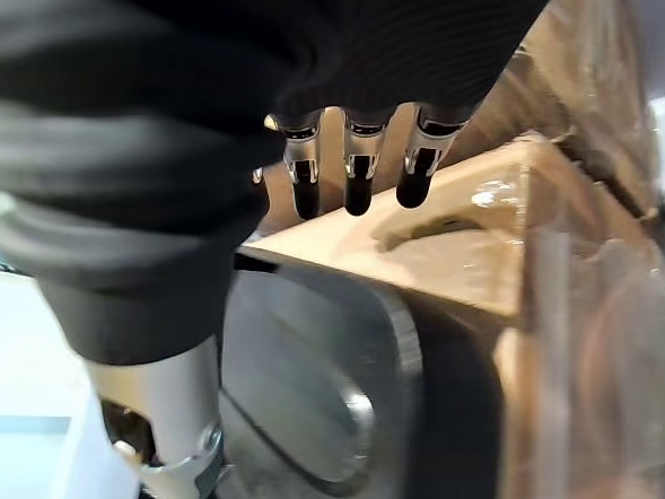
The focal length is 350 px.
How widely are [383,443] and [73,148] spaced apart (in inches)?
4.83

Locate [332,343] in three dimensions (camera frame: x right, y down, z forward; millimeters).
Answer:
(0, 43, 161)

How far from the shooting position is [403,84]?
0.083m

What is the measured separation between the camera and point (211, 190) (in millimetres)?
54

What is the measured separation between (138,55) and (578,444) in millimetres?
162

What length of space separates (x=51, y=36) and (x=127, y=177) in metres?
0.018

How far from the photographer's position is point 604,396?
13.1 cm

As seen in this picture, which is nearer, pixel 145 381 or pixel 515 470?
pixel 145 381

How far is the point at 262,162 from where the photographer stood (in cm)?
6.4

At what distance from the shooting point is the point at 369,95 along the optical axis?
87 millimetres

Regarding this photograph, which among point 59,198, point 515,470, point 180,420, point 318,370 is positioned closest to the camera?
point 59,198

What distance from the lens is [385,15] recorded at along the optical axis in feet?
0.209

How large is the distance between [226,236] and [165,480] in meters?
0.058

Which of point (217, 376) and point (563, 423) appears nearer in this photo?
point (217, 376)

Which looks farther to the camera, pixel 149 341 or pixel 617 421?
pixel 617 421

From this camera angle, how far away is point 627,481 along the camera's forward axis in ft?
0.398

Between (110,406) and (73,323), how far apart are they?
19 millimetres

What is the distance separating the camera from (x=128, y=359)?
0.200ft

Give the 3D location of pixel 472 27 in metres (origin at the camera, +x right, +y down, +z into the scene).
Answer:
(0.025, -0.039, 0.065)

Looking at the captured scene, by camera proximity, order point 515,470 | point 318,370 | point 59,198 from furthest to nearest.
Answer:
point 318,370 → point 515,470 → point 59,198

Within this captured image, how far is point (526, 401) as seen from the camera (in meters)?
0.114

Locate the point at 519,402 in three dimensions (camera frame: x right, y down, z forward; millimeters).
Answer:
(58, 47, 112)

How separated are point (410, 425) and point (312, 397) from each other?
0.169 ft
